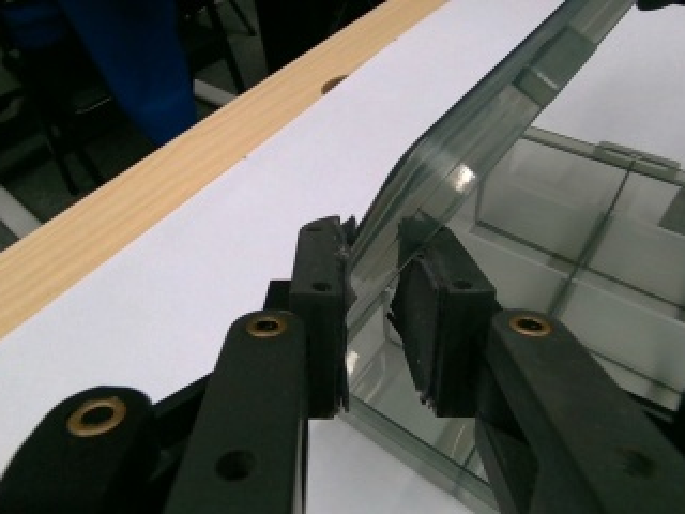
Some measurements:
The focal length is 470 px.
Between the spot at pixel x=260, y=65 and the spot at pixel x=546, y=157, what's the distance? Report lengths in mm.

roughly 1768 millimetres

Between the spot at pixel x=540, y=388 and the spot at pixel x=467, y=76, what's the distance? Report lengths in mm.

roughly 384 millimetres

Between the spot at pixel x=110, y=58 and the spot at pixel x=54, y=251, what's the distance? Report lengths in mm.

roughly 736 millimetres

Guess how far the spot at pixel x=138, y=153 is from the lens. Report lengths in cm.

The depth is 148.7 centimetres.

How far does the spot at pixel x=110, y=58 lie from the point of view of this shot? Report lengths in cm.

About 90.8 centimetres from the camera.

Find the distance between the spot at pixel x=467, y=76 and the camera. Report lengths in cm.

Roughly 39.4 centimetres from the viewpoint.

